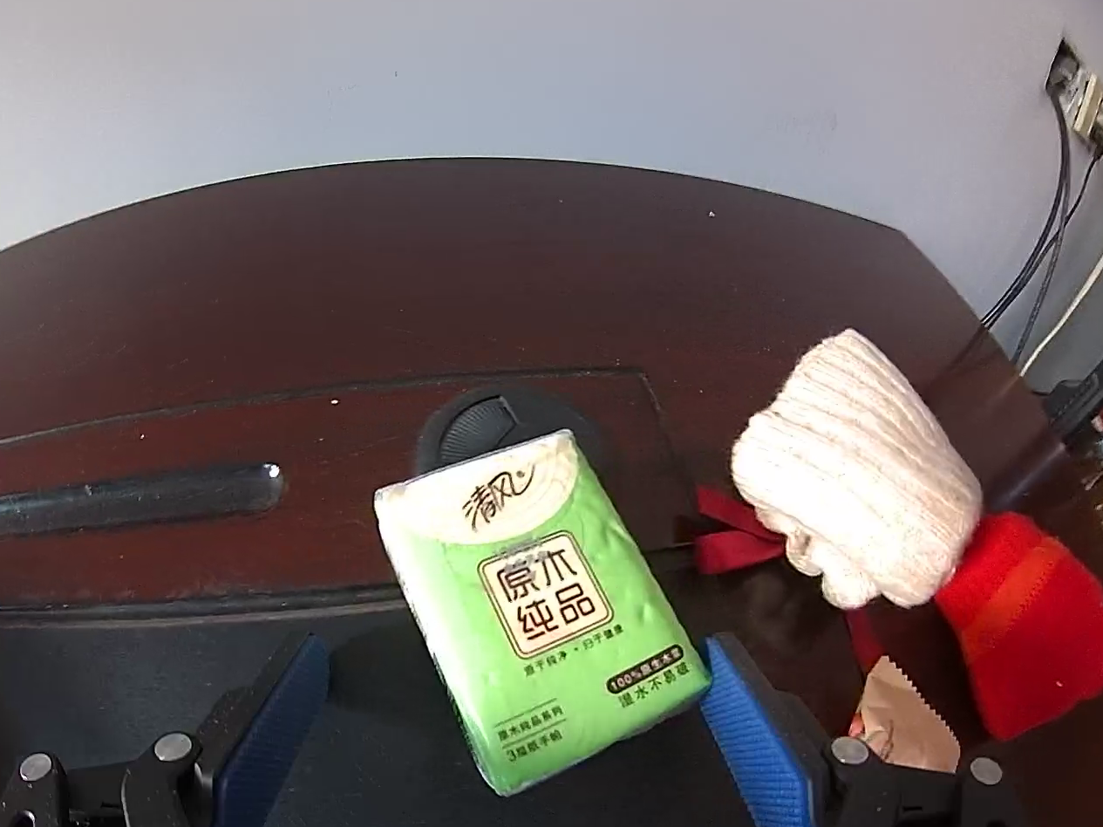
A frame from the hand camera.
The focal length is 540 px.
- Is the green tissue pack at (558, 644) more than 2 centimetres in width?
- Yes
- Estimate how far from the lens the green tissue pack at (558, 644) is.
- 102 millimetres
